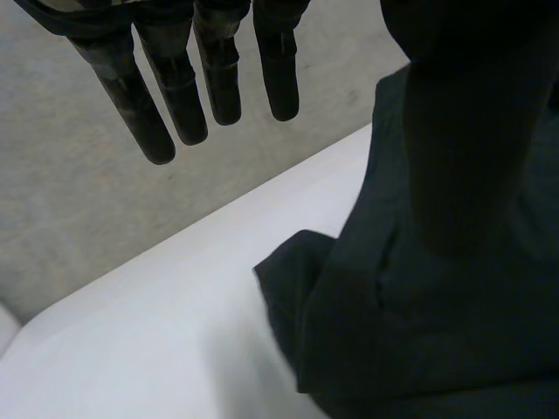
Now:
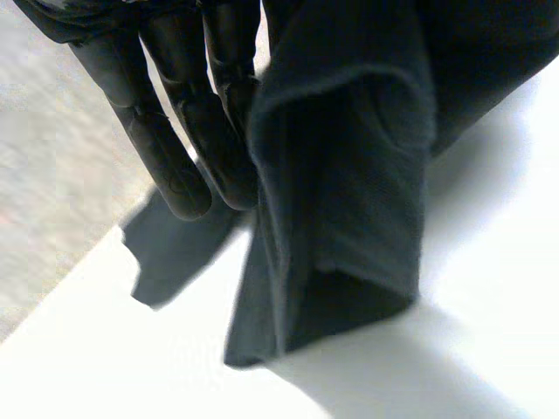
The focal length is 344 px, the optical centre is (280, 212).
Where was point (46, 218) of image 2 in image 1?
[141, 194]
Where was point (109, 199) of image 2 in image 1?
[200, 193]
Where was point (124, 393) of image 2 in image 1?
[166, 399]
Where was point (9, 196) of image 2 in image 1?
[118, 164]
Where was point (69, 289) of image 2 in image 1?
[137, 267]
